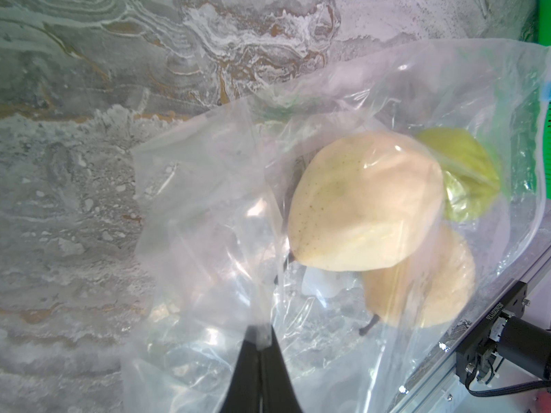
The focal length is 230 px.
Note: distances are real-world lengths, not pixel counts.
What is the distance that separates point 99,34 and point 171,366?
0.560 feet

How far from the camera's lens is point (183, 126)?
0.397 ft

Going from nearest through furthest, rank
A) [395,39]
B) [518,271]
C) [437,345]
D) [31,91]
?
[31,91], [395,39], [437,345], [518,271]

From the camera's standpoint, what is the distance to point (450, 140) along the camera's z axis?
174mm

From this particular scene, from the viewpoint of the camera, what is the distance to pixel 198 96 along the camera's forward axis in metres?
0.122

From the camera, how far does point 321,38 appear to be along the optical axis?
153 mm

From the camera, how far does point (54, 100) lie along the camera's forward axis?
93 mm

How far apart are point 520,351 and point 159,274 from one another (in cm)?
50.9

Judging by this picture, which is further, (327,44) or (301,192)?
(327,44)

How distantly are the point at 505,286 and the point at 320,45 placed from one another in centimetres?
49.6

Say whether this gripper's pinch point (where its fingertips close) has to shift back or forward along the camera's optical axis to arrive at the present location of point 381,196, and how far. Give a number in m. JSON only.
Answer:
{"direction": "forward", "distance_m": 0.017}

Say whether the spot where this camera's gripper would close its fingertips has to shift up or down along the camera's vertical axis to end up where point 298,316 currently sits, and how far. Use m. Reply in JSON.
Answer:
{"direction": "down", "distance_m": 0.031}

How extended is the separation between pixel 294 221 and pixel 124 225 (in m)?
0.089

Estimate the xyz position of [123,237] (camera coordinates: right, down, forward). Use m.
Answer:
(-0.080, 0.015, 0.116)

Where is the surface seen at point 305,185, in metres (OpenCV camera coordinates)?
(0.016, -0.011, 0.127)

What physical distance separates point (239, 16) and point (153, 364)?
0.194 metres

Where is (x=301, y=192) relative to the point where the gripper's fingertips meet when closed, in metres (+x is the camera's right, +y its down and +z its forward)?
(0.020, -0.056, 0.032)

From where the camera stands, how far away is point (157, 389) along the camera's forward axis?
140mm

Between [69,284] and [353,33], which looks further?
[353,33]

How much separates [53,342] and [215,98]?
0.474ft

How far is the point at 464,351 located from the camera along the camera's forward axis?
0.362m

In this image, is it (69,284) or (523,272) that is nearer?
(69,284)

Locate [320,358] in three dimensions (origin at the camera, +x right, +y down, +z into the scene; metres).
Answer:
(0.039, 0.126, 0.210)

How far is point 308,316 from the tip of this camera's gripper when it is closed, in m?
0.104

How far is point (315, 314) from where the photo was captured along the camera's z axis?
192 mm

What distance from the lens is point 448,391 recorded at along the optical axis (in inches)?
14.60

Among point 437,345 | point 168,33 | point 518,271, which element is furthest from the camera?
point 518,271
